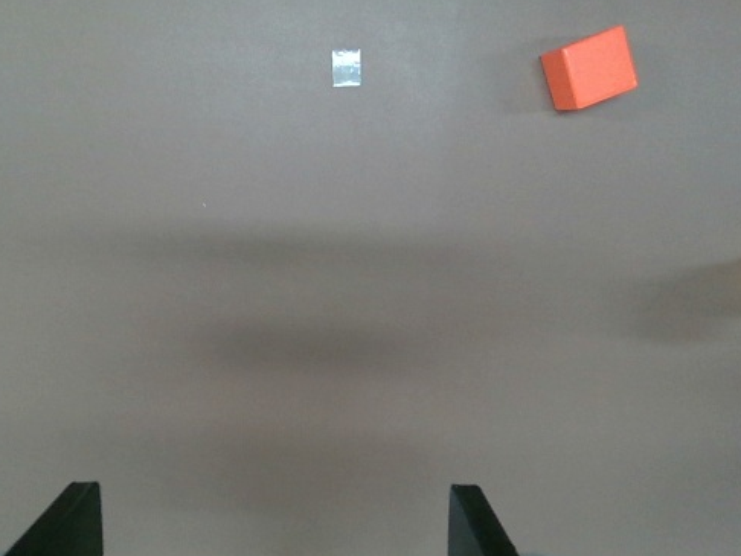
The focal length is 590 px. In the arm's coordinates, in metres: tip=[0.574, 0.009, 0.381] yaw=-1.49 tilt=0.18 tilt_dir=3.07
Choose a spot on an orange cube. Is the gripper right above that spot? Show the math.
Orange cube: pixel (589, 70)
Going straight down, the gripper lands at: (313, 232)
Gap right in the image: about 0.216 m
Gap up in the image: about 0.133 m
Image right, in the arm's axes = (cos(yaw), sin(yaw)) = (cos(-1.49), sin(-1.49)) = (0.081, -0.997)
Image up, in the arm's axes = (-sin(yaw), cos(yaw)) = (0.997, 0.081)
Move = gap right * image right + gap up * image up = 0.216 * (0.081, -0.997) + 0.133 * (0.997, 0.081) = (0.150, -0.205) m
Goal = tip + move = (0.574, 0.009) + (0.150, -0.205) = (0.724, -0.196) m
Length of the move = sqrt(0.150^2 + (-0.205)^2) = 0.254 m
Lined up (within 0.02 m)? 0.254 >= 0.02, so no
